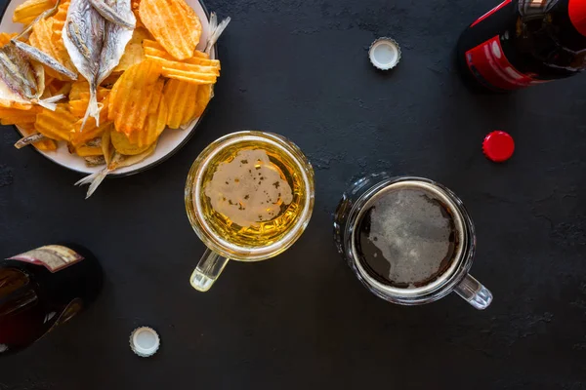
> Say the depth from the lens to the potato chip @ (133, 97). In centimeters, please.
62.5 cm
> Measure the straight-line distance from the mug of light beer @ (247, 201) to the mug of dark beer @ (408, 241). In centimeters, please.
13.1 cm
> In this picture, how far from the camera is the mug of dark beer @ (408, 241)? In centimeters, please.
62.2 cm
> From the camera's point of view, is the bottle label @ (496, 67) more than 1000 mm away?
Nope
